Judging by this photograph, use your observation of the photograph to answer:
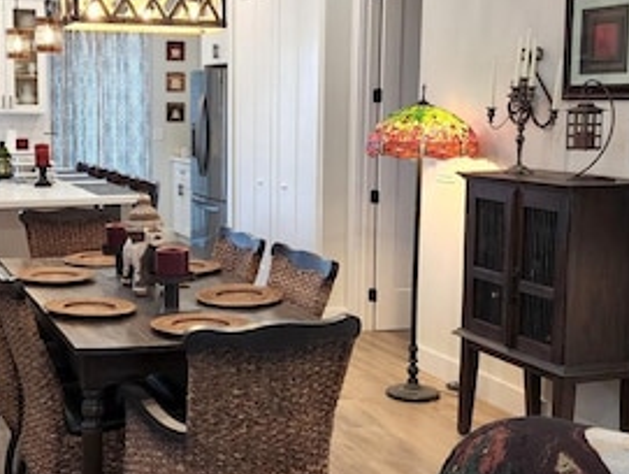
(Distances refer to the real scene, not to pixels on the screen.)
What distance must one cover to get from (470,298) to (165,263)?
157 cm

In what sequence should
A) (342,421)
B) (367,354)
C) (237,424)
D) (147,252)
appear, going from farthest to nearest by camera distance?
(367,354)
(342,421)
(147,252)
(237,424)

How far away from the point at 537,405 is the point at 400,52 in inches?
103

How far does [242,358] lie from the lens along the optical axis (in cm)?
239

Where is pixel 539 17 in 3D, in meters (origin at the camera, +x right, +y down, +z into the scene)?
(1.01, -0.99, 4.24)

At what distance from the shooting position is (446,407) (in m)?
4.71

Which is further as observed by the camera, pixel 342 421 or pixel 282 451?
pixel 342 421

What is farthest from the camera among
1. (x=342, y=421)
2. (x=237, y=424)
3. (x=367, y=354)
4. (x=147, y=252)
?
(x=367, y=354)

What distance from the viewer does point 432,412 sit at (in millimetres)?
4632

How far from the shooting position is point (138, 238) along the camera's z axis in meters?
3.72

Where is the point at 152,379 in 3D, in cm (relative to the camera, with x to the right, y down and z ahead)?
(-60, 52, 331)

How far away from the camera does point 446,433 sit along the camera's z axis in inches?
171

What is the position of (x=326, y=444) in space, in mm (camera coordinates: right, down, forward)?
(28, 595, 2655)

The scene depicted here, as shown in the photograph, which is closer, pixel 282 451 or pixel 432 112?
pixel 282 451

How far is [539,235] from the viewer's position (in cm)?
374

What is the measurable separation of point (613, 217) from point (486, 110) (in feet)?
3.77

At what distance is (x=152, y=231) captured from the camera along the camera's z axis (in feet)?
13.3

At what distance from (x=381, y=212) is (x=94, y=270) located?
2.55m

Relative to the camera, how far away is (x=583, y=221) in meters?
3.58

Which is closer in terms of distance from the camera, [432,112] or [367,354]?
[432,112]

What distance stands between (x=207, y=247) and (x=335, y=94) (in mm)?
2597

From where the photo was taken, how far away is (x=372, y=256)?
6.02m

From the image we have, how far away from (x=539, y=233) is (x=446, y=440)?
1104 millimetres
